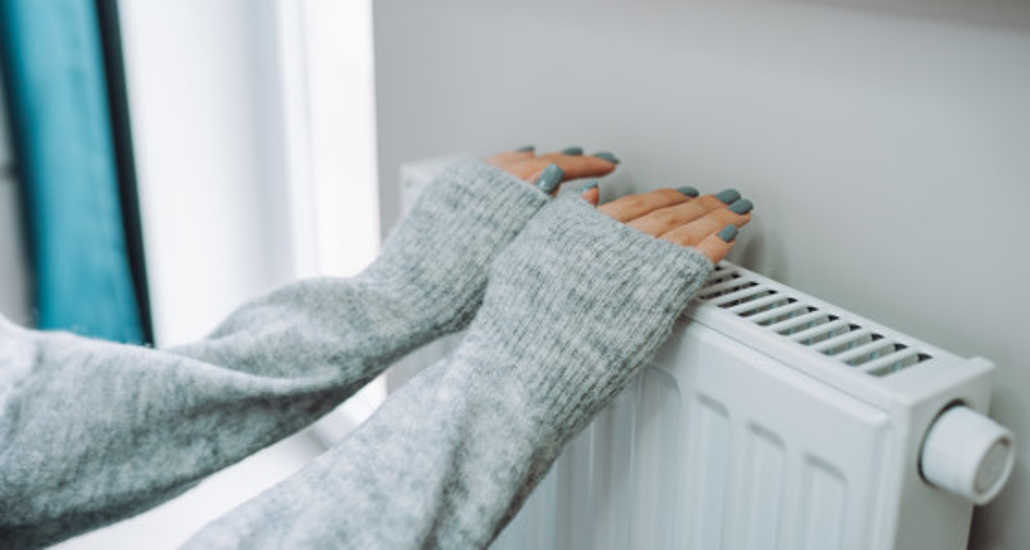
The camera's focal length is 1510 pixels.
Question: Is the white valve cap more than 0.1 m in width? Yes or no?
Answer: No

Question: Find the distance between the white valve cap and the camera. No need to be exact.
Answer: ~0.80 m

